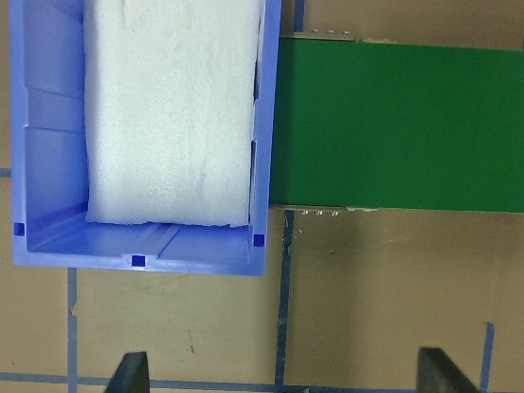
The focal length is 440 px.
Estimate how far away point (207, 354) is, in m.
0.507
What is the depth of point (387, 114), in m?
0.402
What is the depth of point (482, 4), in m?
0.458
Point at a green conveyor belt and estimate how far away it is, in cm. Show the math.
Position in the image: (385, 125)
Edges: (407, 207), (413, 46)
Span in pixels = √((413 - 407)² + (207 - 46)²) = 161 px
Physical span ≈ 14.6 cm
Distance from the camera = focal length · physical span / span in pixels = 440 · 14.6 / 161 = 39.9 cm
